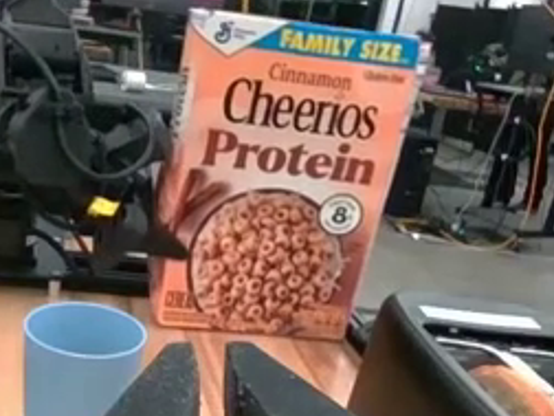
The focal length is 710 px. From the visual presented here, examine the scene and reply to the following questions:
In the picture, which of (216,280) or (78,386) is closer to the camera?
(78,386)

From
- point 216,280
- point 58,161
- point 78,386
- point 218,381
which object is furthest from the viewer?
point 216,280

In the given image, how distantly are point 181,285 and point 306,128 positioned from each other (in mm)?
192

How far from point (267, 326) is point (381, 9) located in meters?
5.271

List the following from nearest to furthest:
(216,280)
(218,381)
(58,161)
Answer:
(58,161) < (218,381) < (216,280)

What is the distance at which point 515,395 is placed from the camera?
14.12 inches

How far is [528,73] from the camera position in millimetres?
4592

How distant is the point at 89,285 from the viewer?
0.740 metres

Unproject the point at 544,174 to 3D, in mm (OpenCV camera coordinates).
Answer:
(1608, -193, 4745)

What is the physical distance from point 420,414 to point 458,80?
5045 mm

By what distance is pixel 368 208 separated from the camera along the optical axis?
73.4cm

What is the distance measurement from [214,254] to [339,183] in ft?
0.460

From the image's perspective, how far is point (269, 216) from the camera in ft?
2.314

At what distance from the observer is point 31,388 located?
42.2 cm

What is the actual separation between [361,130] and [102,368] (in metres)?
0.401

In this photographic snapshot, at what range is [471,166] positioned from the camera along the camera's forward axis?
17.440ft

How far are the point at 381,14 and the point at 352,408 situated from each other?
218.07 inches

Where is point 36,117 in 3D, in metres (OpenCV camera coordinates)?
(-0.187, -0.070, 0.532)

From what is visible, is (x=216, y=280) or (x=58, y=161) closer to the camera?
(x=58, y=161)

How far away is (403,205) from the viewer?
477.7 centimetres

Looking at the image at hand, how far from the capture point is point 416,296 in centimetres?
45.6

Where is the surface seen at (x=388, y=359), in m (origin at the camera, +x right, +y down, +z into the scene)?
(0.063, 0.089, 0.427)

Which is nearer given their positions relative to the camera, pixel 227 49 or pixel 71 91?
pixel 71 91
